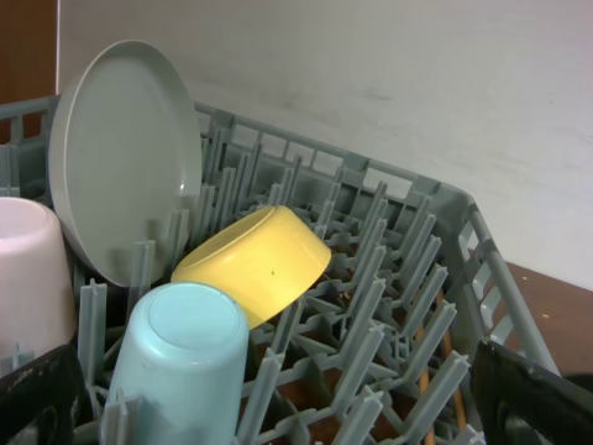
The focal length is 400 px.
Would you say the point at x=266, y=89 lies more than 300 mm from where the camera is?
Options: No | Yes
Yes
I'd like the distance from the camera to the point at x=220, y=315.
Options: 48 mm | 404 mm | 98 mm | 199 mm
199 mm
I want to know how far the point at x=318, y=110 is from the camera.
Options: 1834 mm | 854 mm | 1252 mm | 583 mm
583 mm
Depth difference? the point at x=213, y=76 vs. the point at x=373, y=288.
Options: 61 mm | 134 mm | 28 mm | 293 mm
293 mm
What's the depth of the point at x=47, y=357 in this frame?
Options: 81 mm | 120 mm
81 mm
Report the depth value at the point at x=323, y=186.
Options: 284 mm | 528 mm
528 mm
I want to know how far the point at x=220, y=315 is from the point at x=266, y=89.
Options: 455 mm | 828 mm | 138 mm | 251 mm
455 mm
